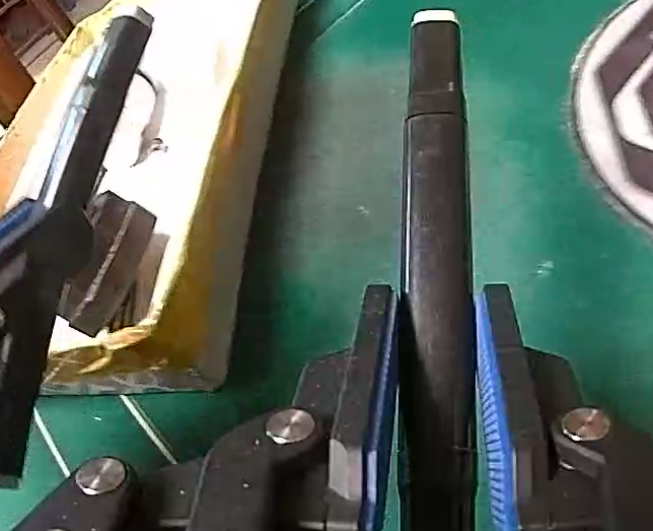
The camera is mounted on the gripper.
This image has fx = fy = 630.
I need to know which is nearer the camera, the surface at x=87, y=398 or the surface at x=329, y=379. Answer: The surface at x=329, y=379
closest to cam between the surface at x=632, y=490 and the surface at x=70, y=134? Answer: The surface at x=632, y=490
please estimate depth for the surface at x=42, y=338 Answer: 6.2 inches
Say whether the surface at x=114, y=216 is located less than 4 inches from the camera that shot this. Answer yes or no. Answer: No
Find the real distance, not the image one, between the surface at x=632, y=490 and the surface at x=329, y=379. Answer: 1.9 inches
